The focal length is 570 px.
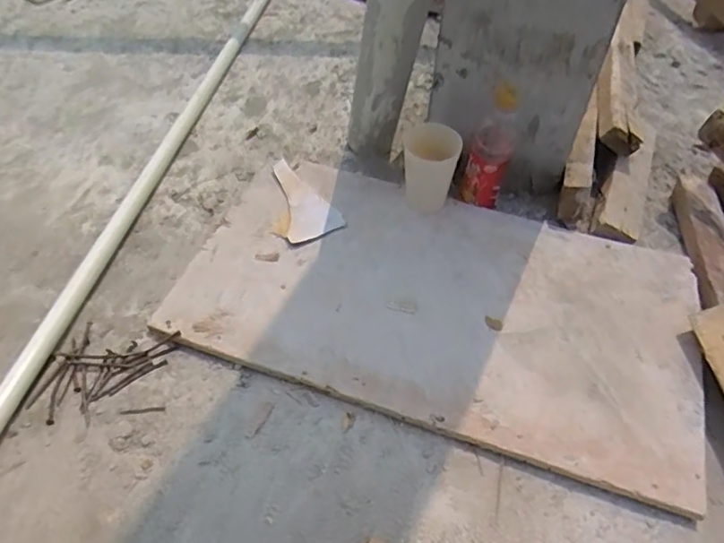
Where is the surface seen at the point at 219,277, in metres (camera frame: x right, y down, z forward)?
(-0.178, 0.007, 0.721)

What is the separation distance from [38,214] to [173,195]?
179mm

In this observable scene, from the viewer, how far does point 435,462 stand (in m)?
0.590

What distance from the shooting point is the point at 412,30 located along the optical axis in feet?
2.300

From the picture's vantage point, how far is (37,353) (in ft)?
2.081

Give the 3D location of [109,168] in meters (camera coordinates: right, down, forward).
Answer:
(-0.381, -0.156, 0.869)

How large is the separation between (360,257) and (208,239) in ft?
0.669

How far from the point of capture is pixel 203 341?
66.2 cm

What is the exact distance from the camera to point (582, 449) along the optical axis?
1.926 feet

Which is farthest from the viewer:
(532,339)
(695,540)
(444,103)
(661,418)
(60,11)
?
(60,11)

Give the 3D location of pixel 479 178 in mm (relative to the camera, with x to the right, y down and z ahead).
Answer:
(163, -128, 794)

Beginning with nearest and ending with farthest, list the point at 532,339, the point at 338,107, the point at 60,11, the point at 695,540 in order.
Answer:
the point at 695,540, the point at 532,339, the point at 338,107, the point at 60,11

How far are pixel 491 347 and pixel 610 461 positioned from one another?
170 mm

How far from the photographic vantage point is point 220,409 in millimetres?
620

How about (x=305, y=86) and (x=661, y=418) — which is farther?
(x=305, y=86)

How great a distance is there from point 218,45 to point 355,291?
694mm

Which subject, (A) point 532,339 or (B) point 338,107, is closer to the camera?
(A) point 532,339

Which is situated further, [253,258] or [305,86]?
[305,86]

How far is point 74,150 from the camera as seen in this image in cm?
88.5

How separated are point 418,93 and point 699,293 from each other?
583 millimetres

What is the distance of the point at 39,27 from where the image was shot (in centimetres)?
116.2

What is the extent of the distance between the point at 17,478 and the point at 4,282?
27.3cm

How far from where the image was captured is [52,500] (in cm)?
54.9
